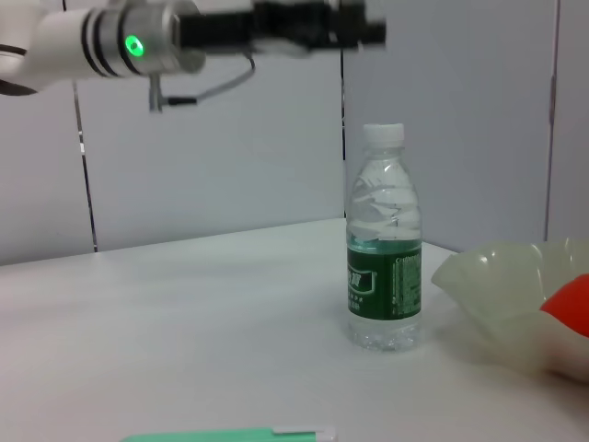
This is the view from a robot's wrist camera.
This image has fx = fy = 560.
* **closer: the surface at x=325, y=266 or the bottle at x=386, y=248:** the bottle at x=386, y=248
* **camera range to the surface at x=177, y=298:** 58.8 cm
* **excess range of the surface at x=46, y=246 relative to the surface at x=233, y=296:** 18.6 cm
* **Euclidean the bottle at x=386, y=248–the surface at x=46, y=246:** 54.7 cm
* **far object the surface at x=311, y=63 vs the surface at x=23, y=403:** the surface at x=311, y=63
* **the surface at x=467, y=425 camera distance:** 34.5 cm
